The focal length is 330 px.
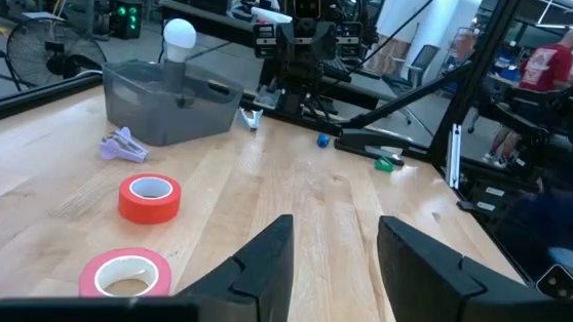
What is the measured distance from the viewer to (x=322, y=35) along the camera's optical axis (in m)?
0.529

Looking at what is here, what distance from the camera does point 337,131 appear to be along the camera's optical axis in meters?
0.748

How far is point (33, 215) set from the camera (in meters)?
0.312

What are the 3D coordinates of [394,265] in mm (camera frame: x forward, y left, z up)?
(87, -29, -28)

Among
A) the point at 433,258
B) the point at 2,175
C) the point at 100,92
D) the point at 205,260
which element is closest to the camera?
the point at 433,258

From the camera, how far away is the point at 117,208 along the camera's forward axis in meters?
0.351

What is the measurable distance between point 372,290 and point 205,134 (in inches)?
14.40

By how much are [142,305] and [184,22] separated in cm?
68.5

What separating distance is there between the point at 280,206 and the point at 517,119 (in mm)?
643

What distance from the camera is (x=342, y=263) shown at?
36.4 centimetres

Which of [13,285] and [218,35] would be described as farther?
[218,35]

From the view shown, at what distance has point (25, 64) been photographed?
92.31 inches

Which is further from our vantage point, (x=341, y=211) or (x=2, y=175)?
(x=341, y=211)

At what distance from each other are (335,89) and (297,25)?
49.0 cm

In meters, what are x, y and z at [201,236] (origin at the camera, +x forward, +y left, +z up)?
(0.345, 0.087, -0.078)

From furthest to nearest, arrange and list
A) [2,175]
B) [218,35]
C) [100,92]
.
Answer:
[218,35] > [100,92] > [2,175]

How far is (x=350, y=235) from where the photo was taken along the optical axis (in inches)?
16.41

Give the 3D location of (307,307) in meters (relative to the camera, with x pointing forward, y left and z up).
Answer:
(0.295, -0.019, -0.132)

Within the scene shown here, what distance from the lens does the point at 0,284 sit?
0.804 feet

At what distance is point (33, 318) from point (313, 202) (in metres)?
0.436

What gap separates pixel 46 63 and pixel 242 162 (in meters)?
2.515

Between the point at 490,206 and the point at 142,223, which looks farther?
the point at 490,206

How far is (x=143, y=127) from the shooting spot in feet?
1.581
